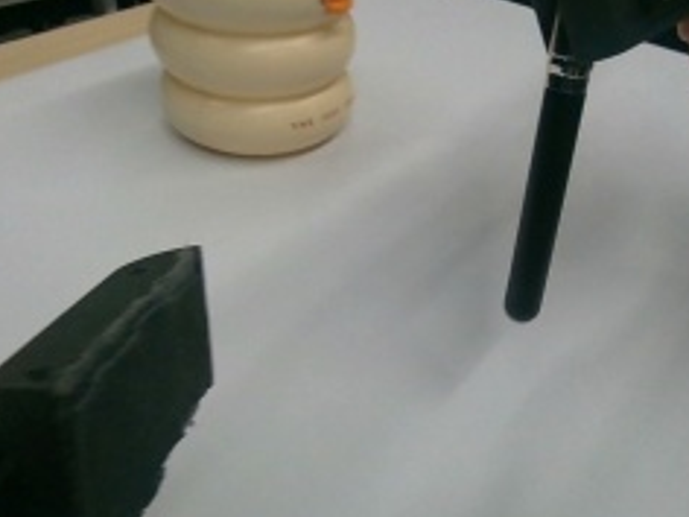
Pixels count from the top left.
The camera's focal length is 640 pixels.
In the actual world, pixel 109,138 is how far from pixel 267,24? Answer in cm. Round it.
That's roughly 11 centimeters.
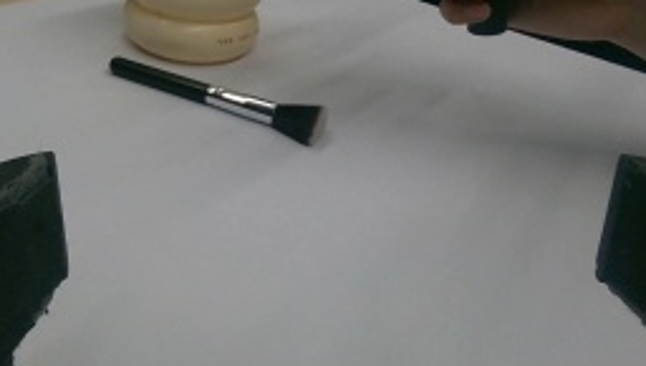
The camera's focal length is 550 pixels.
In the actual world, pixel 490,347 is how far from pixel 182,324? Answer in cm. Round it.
That's roughly 13 centimeters.
